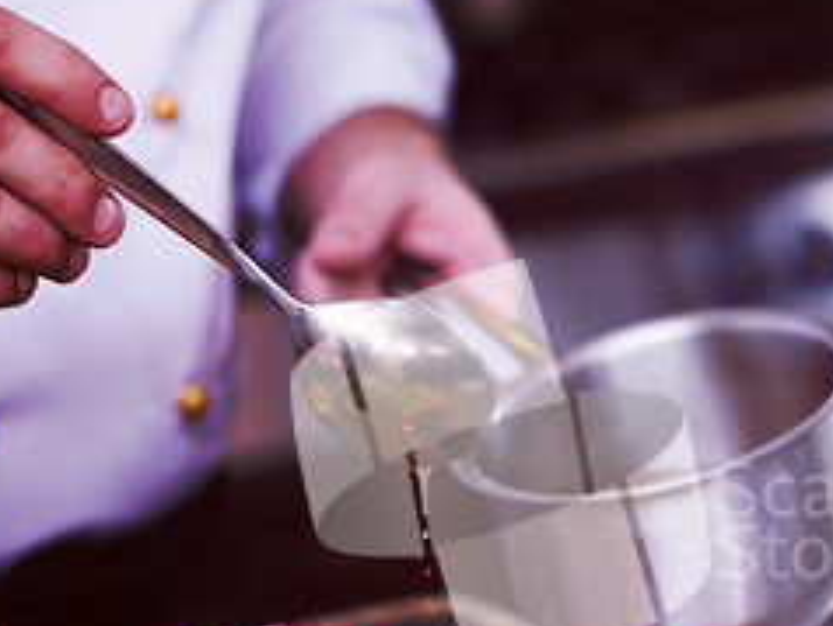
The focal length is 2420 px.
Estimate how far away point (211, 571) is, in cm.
91.8
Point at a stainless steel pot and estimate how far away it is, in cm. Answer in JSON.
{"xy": [684, 487], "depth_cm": 69.7}
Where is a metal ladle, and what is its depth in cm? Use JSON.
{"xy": [334, 344], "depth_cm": 71.0}
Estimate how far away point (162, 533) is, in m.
0.891
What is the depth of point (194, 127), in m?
0.851
